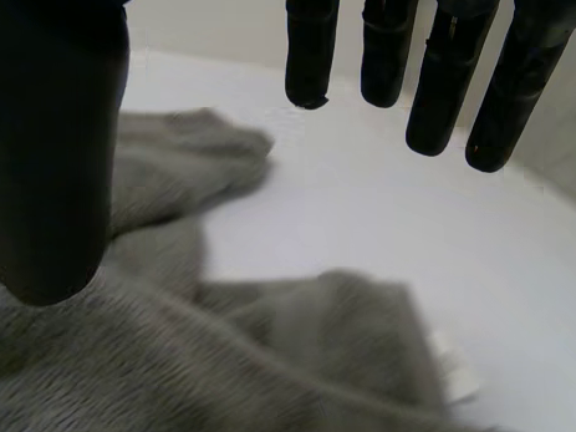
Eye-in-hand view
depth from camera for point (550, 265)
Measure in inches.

It's 17.8 in away.

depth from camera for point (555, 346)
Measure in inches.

It's 13.7 in away.

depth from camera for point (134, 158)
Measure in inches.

It's 14.5 in away.

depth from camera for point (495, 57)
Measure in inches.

It's 27.5 in away.

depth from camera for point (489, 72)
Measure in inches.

It's 27.8 in away.

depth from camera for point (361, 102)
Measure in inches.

It's 27.4 in away.

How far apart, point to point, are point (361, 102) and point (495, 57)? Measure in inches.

approx 8.0 in

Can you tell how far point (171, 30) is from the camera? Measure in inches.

About 28.0 in.

